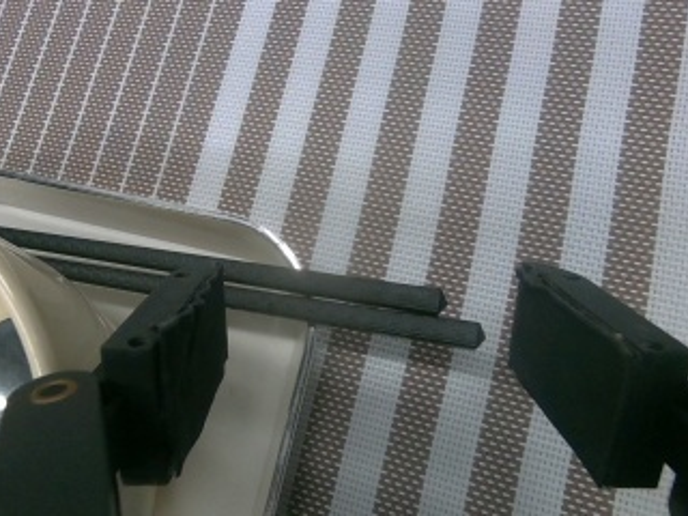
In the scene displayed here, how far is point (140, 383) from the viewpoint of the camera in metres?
0.065

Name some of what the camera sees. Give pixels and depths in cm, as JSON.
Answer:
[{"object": "small square tray", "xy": [226, 244], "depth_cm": 13.9}]

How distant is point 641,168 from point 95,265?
15.9 cm

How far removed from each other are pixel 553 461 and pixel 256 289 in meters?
0.088

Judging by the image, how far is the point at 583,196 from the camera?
0.134 meters

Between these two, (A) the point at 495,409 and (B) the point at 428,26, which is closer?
(A) the point at 495,409

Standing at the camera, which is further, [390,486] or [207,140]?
[207,140]

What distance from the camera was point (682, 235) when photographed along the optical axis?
129 mm

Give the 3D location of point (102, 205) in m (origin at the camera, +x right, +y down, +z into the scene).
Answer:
(-0.078, -0.017, 0.148)

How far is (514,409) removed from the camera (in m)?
0.126

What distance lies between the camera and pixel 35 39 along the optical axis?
0.172 meters

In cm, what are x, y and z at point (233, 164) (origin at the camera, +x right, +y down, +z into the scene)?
(-3.6, -3.0, 15.0)

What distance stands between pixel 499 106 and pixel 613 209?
0.044 m

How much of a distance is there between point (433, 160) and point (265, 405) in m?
0.087

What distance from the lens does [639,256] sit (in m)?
0.129

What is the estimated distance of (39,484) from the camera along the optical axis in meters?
0.047

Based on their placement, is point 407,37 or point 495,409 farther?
point 407,37

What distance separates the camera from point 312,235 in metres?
0.142
